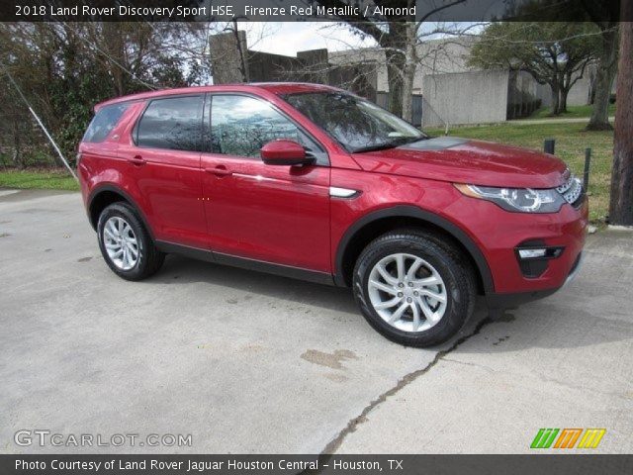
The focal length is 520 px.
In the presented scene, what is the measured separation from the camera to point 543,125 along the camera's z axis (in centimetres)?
2164

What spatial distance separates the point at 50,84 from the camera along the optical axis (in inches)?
543

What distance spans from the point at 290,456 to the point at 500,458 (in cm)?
98

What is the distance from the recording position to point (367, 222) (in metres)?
3.46

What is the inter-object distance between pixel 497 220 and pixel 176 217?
268 cm

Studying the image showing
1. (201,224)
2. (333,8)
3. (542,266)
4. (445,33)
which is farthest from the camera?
(333,8)

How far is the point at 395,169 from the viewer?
337 centimetres

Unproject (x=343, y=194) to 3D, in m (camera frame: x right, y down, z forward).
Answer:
(0.18, -0.29, 3.51)

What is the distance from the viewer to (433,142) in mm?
4215

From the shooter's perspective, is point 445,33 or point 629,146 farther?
point 445,33

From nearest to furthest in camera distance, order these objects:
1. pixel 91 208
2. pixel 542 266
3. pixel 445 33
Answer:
1. pixel 542 266
2. pixel 91 208
3. pixel 445 33

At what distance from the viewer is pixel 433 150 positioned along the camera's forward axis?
147 inches

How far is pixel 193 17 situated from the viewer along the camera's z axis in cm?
1284

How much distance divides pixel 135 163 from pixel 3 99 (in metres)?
12.4

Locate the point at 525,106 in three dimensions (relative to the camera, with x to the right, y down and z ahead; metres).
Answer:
(12.19, -7.63, 30.55)

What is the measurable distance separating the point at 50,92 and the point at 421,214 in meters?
13.7

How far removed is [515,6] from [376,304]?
1710 centimetres

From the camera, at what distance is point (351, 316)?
4.05 metres

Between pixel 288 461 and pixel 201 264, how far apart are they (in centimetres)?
331

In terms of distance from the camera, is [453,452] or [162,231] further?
[162,231]

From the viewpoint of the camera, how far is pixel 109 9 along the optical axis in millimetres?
12695

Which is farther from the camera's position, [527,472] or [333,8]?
[333,8]

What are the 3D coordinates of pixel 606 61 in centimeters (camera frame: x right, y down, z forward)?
(994, -601, 1795)
